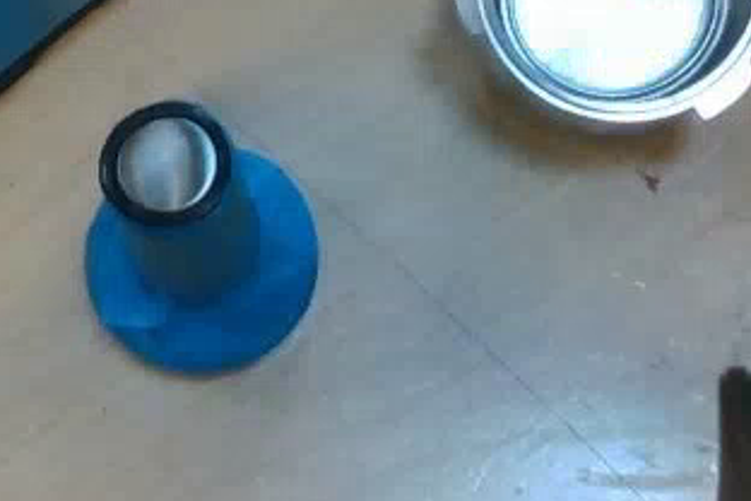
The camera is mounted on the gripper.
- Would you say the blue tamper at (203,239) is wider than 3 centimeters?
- yes
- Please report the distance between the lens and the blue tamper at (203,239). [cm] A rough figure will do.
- 26 centimeters
